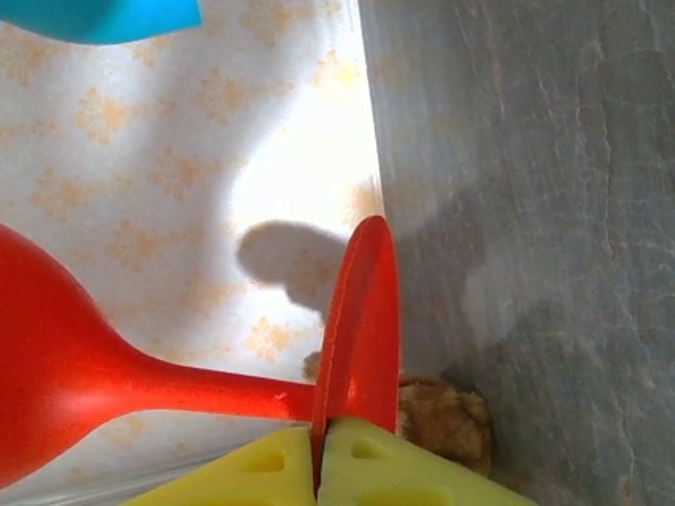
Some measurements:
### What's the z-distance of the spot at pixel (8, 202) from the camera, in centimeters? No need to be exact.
approx. 63 centimeters

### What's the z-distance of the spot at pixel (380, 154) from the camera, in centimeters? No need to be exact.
approx. 68 centimeters

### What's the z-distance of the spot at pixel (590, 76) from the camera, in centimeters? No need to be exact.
approx. 28 centimeters

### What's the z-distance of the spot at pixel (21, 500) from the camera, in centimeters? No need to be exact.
approx. 73 centimeters

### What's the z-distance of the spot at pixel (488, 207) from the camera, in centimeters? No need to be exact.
approx. 42 centimeters

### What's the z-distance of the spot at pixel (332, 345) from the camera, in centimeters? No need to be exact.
approx. 10 centimeters

